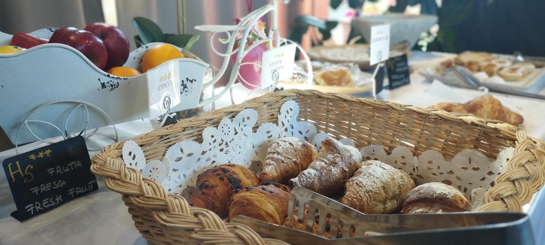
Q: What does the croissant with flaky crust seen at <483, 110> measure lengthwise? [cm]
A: about 13.9 cm
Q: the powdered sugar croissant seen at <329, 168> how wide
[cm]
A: about 4.7 cm
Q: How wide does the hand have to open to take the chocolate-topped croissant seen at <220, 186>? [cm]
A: about 4.6 cm
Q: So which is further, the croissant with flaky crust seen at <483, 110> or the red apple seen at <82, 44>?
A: the croissant with flaky crust
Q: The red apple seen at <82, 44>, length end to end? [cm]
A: about 6.5 cm
